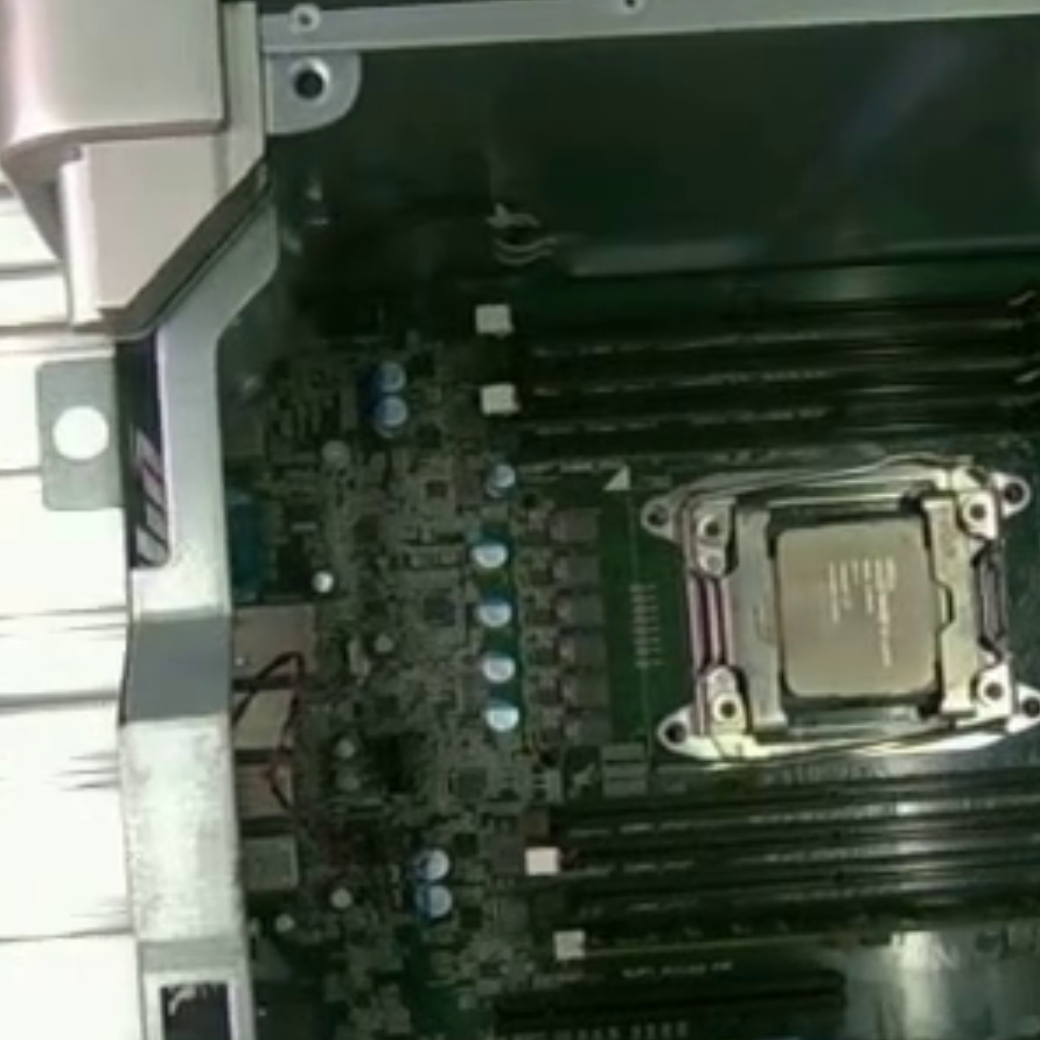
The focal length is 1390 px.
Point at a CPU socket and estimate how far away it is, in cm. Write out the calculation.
Location: (849, 625)
Edges: (692, 622), (1003, 598)
Size in the image = √((1003 − 692)² + (622 − 598)²) = 312 px
Actual size ≈ 8.1 cm
Depth = focal length × actual size ÷ size in the image = 1390 × 8.1 ÷ 312 = 36.1 cm
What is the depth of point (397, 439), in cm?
36.0
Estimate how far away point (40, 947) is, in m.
0.37
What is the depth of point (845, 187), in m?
0.32
